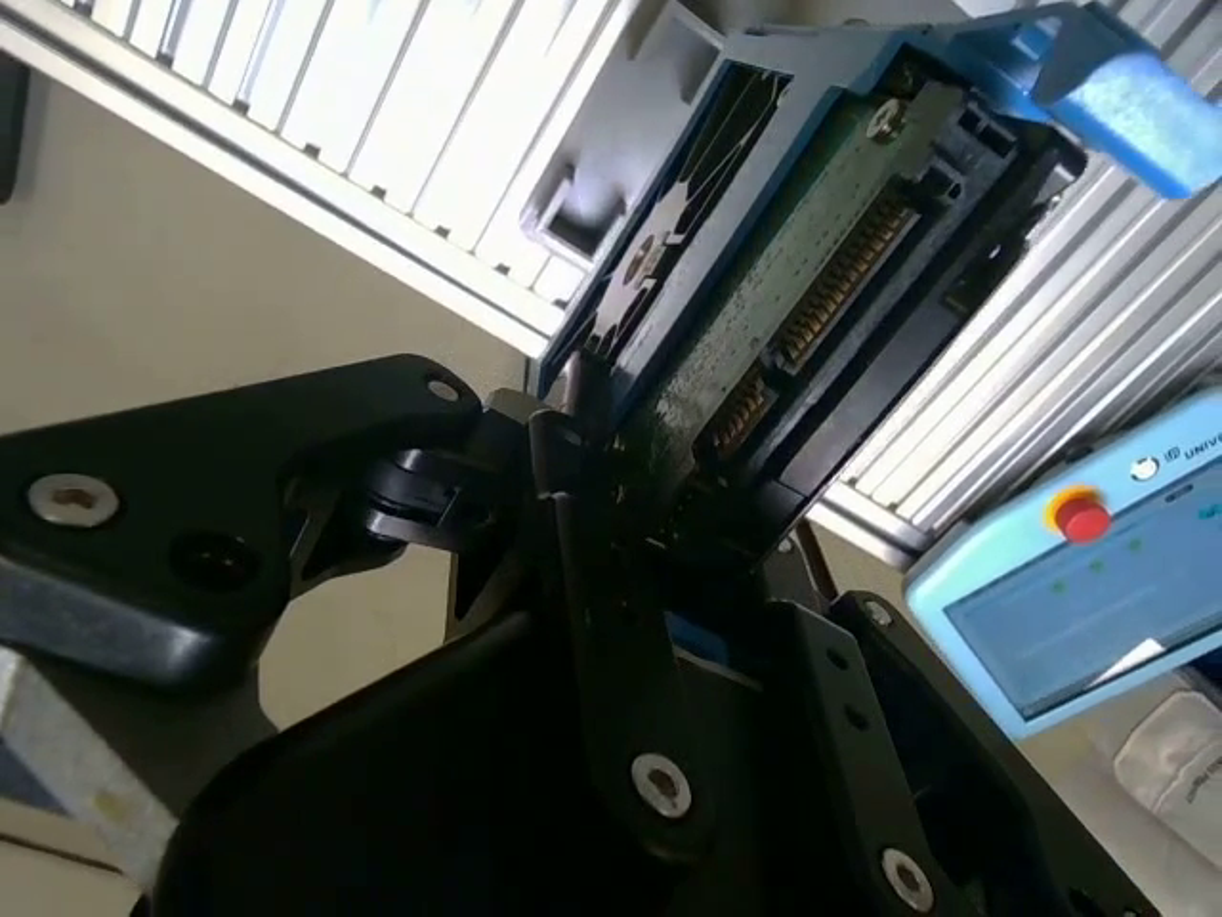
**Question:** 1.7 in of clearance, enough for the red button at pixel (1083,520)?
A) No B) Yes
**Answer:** B

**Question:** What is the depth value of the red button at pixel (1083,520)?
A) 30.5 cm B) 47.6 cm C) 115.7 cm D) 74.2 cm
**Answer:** B

